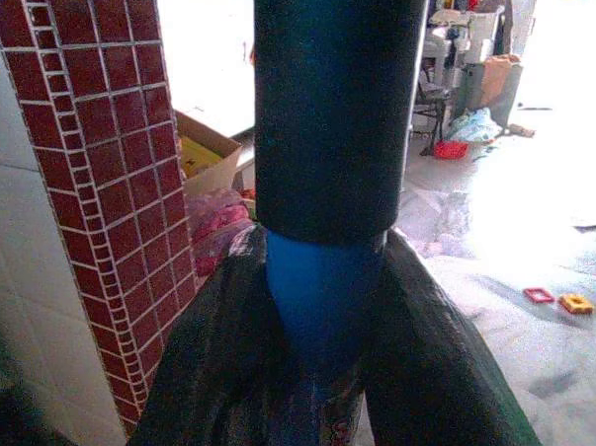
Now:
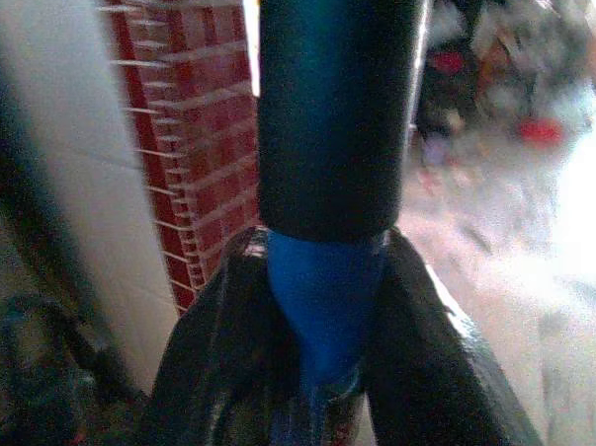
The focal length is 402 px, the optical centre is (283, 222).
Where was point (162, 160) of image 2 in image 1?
[63, 154]
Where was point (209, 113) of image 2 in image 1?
[114, 105]
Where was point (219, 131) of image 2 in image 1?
[127, 124]
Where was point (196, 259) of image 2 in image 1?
[109, 266]
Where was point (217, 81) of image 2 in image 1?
[126, 74]
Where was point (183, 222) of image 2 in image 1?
[92, 225]
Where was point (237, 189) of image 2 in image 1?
[154, 190]
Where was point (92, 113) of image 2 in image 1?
out of view
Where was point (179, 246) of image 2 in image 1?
[89, 253]
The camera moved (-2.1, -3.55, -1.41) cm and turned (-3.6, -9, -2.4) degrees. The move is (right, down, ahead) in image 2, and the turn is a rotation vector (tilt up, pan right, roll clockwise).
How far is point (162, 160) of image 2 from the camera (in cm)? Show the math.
Match in image 1: (63, 154)
Lens distortion: small
Without the rotation = (63, 154) rotated by (3.6, 9, 2.4) degrees = (140, 126)
Disparity in y = 126 - 160 = -34 px
Pixels from centre = 126 - 222 = -96 px
Depth = (focal length · move down - pixels from centre · move ahead) / disparity = (402 · (-3.55) - (-96) · (-1.41)) / (-34) = (-1427.1 - 135.36) / (-34) = -1562.46 / (-34) = 46.0 cm
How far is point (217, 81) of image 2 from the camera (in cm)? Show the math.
Match in image 1: (126, 74)
Lens distortion: small
Without the rotation = (126, 74) rotated by (3.6, 9, 2.4) degrees = (199, 47)
Disparity in y = 47 - 81 = -34 px
Pixels from centre = 47 - 222 = -175 px
Depth = (focal length · move down - pixels from centre · move ahead) / disparity = (402 · (-3.55) - (-175) · (-1.41)) / (-34) = (-1427.1 - 246.75) / (-34) = -1673.85 / (-34) = 49.2 cm
